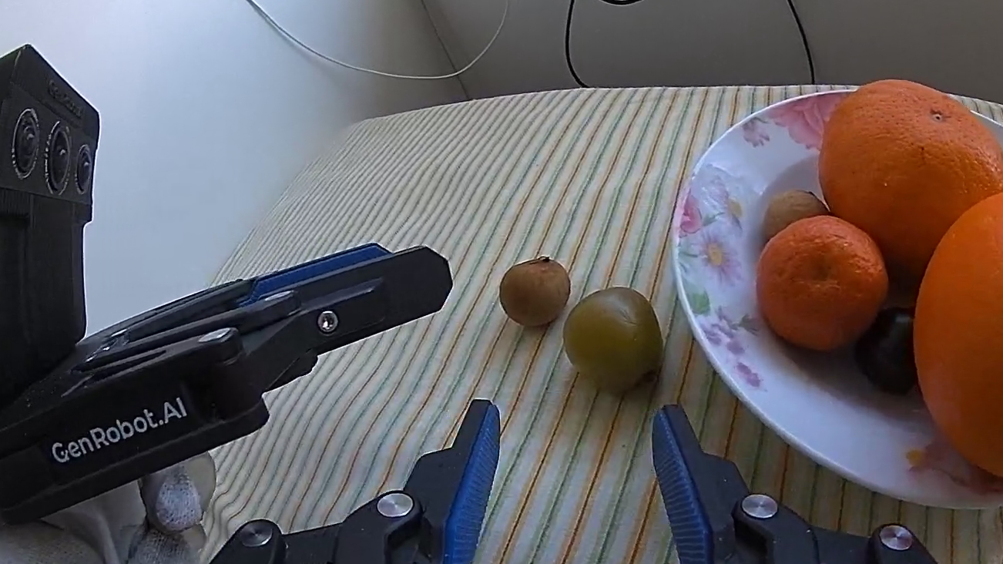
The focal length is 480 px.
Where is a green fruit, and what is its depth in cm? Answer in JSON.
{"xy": [612, 339], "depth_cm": 14.1}
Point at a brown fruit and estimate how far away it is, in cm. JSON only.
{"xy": [535, 291], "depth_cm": 17.2}
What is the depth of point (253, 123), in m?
0.34
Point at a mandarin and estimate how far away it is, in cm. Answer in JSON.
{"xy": [822, 280], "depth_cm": 11.2}
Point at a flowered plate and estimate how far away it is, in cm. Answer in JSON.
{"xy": [715, 241], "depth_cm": 15.0}
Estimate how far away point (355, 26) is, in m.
0.41
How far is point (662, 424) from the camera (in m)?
0.11
